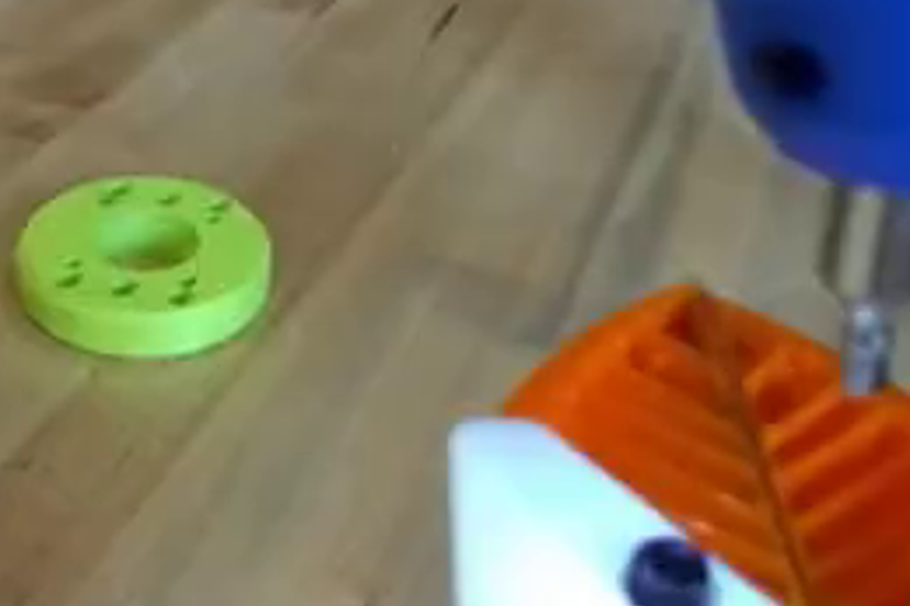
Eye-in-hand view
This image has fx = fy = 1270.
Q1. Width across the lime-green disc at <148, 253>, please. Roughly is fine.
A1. 0.09 metres

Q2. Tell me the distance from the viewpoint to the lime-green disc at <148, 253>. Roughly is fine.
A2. 0.47 metres

